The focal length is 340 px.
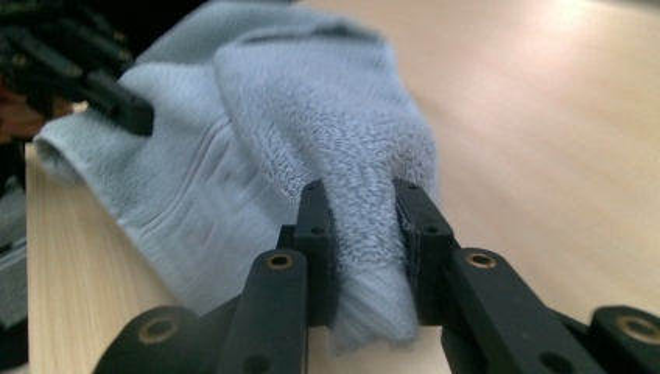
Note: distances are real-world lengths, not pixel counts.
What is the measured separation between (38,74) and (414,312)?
216 millimetres

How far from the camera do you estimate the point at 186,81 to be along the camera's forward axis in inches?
7.57

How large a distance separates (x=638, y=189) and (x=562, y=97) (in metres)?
0.101

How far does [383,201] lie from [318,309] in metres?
0.036

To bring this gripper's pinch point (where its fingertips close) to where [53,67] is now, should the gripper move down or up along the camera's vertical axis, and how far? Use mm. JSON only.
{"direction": "up", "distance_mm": 70}

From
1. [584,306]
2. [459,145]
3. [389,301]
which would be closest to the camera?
[389,301]

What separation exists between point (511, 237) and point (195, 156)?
0.619 ft

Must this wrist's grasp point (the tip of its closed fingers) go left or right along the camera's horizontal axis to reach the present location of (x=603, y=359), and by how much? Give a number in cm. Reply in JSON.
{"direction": "right", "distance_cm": 3.7}

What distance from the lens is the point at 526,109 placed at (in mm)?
277

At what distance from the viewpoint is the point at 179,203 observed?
0.180 metres

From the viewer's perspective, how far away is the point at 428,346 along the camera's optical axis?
0.565 ft

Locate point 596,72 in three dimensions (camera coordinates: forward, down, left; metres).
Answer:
(0.296, -0.101, -0.236)

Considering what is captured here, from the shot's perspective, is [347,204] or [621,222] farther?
[621,222]

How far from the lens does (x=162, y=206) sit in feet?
0.602

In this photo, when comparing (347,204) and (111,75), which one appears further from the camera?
(111,75)

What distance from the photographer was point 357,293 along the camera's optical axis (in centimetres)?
8.3

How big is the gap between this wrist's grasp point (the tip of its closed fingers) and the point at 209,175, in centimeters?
9.6

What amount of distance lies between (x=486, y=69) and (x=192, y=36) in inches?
10.24

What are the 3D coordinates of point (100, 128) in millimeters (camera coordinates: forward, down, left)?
(194, -34, 133)

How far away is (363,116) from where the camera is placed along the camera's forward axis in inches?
5.49

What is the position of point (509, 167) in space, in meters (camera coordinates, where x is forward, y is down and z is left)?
(0.239, -0.014, -0.128)

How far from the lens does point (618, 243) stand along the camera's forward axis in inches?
7.54

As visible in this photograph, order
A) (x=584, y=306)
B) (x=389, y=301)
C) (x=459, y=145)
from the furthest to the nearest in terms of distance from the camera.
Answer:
(x=459, y=145)
(x=584, y=306)
(x=389, y=301)

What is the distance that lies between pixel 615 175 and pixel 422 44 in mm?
225

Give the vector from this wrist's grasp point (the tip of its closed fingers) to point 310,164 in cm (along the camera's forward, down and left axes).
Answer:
(1.6, -1.5, 1.6)

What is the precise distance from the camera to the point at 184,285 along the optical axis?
0.181 meters
